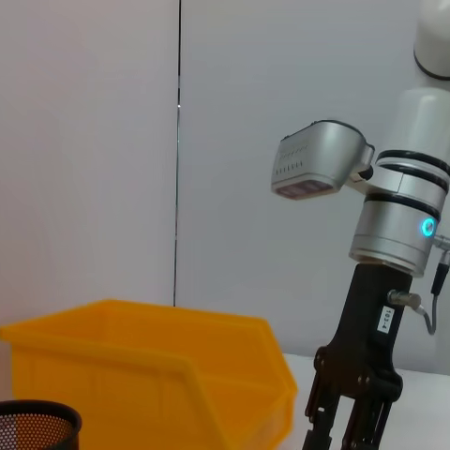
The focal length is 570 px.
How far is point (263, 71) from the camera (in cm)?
86.4
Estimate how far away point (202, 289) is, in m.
0.908
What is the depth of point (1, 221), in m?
0.549
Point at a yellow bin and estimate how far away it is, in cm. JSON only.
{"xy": [146, 376], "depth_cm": 42.4}
